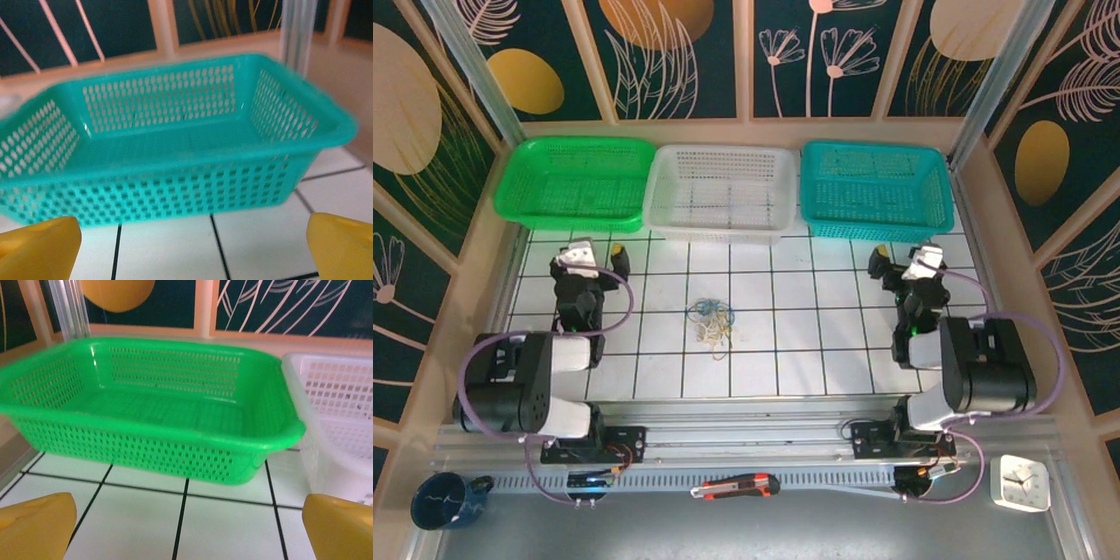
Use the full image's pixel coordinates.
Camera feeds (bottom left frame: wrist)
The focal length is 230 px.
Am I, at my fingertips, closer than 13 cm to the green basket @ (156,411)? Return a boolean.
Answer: false
